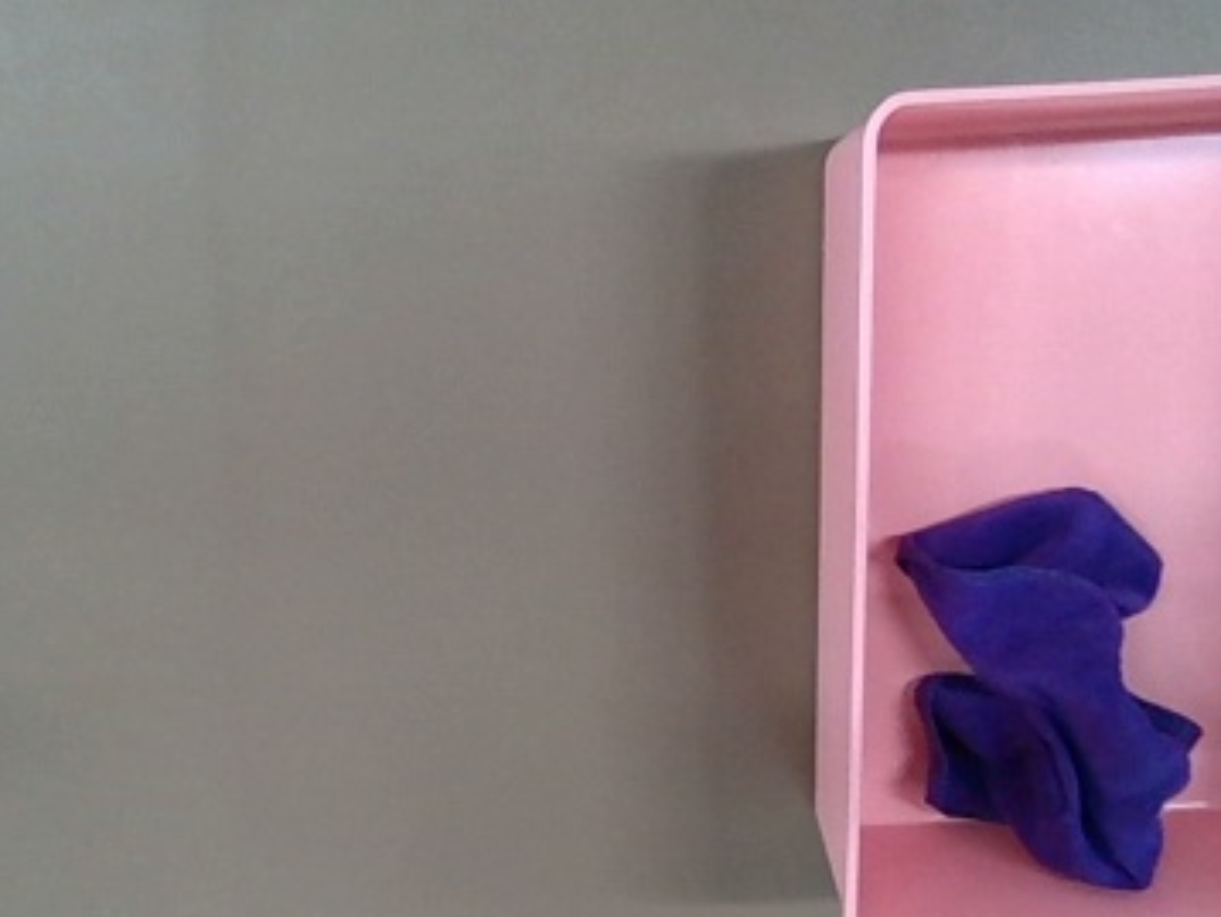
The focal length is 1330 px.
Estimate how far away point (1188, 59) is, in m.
0.51
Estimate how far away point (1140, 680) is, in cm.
58.5
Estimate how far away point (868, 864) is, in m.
0.57
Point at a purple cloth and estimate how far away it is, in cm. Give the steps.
Location: (1045, 751)
Opposite edges: (1030, 500), (1078, 879)
Span in the image = √((1078 − 1030)² + (879 − 500)²) = 382 px
True span ≈ 15.8 cm
Depth = focal length × true span ÷ span in the image = 1330 × 15.8 ÷ 382 = 55.0 cm
